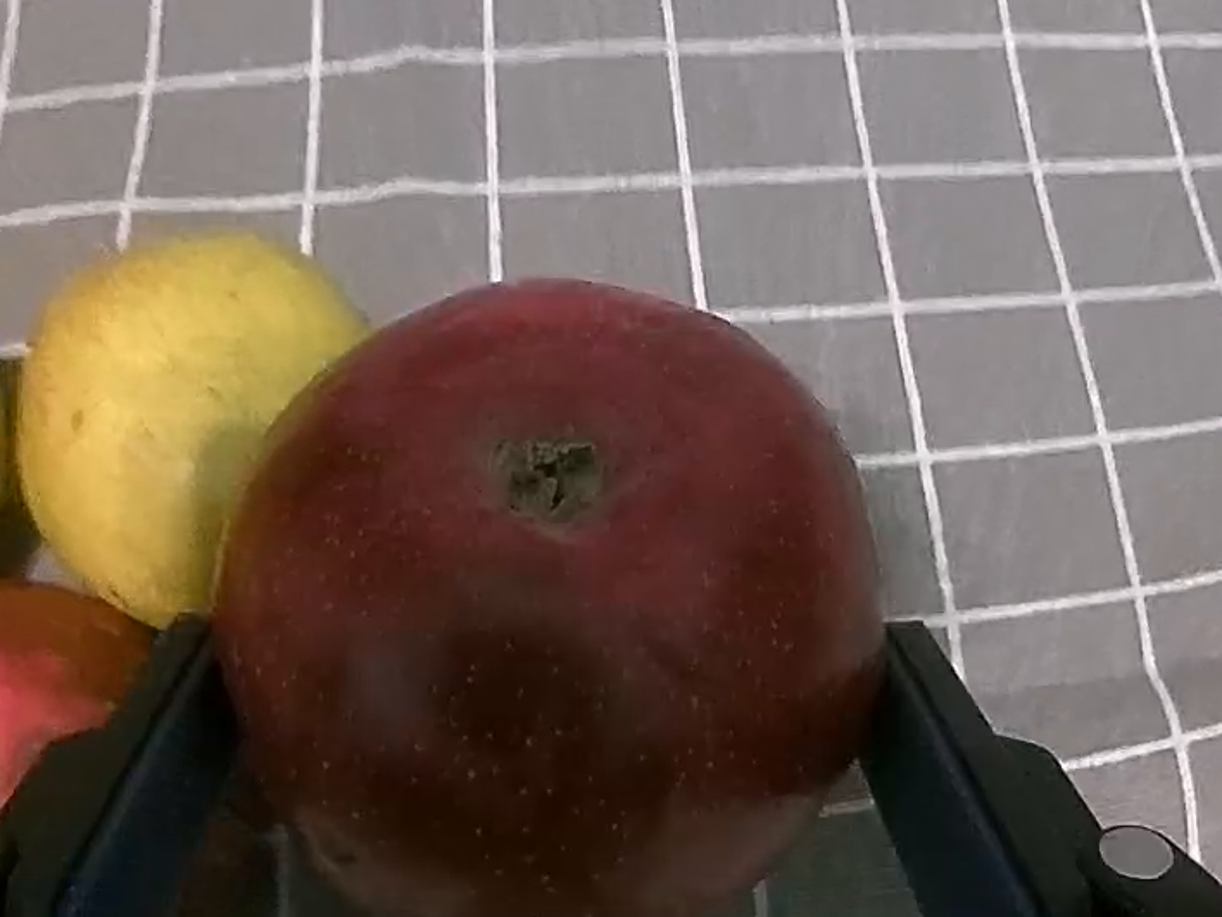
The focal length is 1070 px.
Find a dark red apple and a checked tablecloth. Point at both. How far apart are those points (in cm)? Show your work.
Dark red apple: at (551, 615), depth ≈ 8.2 cm
Checked tablecloth: at (1112, 287), depth ≈ 20.9 cm
Offset across the image ≈ 12.8 cm
Depth offset = 20.9 - 8.2 = 12.7 cm
Total distance = sqrt(offset across the image^2 + depth offset^2) = sqrt(12.8^2 + 12.7^2) = 18.0 cm
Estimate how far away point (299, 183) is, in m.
0.223
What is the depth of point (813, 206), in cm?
22.0
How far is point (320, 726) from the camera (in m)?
0.086
